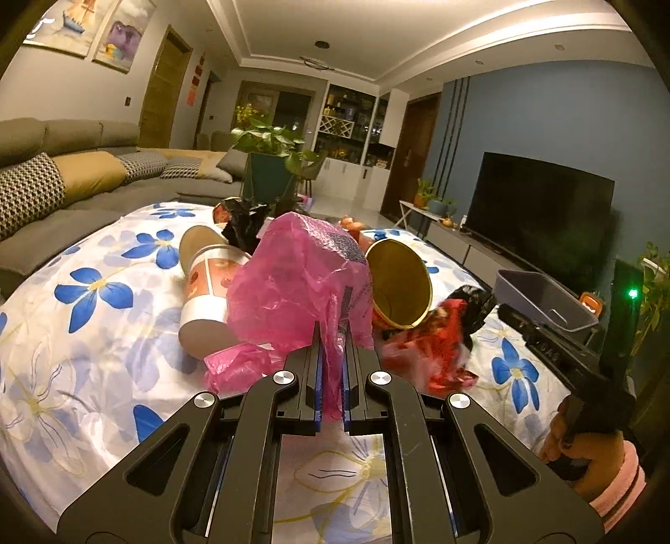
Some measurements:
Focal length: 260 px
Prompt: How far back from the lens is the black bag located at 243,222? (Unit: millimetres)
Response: Seen from the camera, the black bag located at 243,222 lies at a depth of 204 millimetres.

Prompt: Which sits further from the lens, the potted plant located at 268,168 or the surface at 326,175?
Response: Between the surface at 326,175 and the potted plant located at 268,168, the more distant from the lens is the surface at 326,175.

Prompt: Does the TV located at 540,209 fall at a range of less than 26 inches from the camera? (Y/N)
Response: N

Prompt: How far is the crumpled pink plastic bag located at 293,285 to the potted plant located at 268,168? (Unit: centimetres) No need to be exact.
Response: Measured in 3D, the distance from the crumpled pink plastic bag located at 293,285 to the potted plant located at 268,168 is 68 centimetres.

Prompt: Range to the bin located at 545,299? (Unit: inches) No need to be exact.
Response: The distance between the lens and the bin located at 545,299 is 19 inches.

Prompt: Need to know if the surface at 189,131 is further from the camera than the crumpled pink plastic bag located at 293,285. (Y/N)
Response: Y

